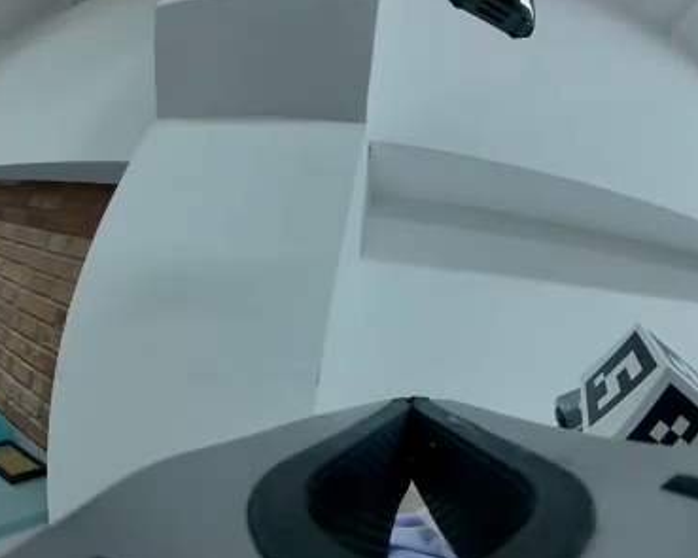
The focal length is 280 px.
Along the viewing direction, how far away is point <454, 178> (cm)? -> Looks like 47.4 centimeters.
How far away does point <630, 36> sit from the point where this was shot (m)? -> Around 0.600 meters.
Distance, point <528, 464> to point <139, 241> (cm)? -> 47.4 centimeters or so.
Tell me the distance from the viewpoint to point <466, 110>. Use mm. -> Around 440 millimeters.
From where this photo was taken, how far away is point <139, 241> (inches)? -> I'd estimate 14.6 inches.
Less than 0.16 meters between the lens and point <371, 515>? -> Yes
